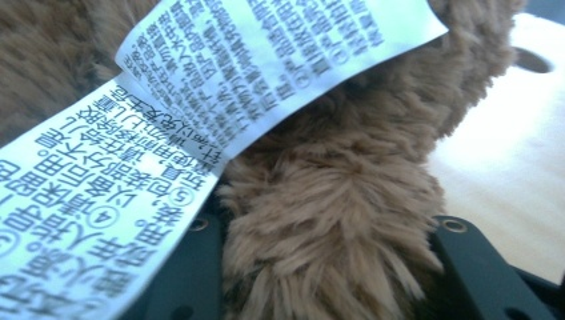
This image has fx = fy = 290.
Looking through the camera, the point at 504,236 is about 15.3 centimetres away.
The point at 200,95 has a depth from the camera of 9.3 centimetres.
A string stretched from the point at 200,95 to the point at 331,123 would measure 4.4 centimetres.
